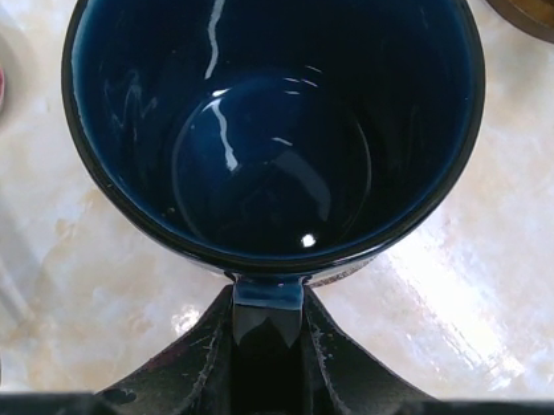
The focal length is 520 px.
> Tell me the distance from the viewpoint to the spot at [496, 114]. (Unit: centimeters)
Roughly 22.6 centimeters from the viewpoint.
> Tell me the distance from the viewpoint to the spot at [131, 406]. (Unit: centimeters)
Roughly 6.5 centimeters from the viewpoint.
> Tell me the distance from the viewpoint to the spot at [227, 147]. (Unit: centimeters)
Roughly 16.8 centimeters from the viewpoint.
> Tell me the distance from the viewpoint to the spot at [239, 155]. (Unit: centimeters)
Roughly 16.9 centimeters from the viewpoint.
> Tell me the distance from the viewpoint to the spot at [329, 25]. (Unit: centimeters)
Roughly 14.9 centimeters from the viewpoint.
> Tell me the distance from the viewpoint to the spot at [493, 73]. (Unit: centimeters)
Roughly 22.8 centimeters from the viewpoint.
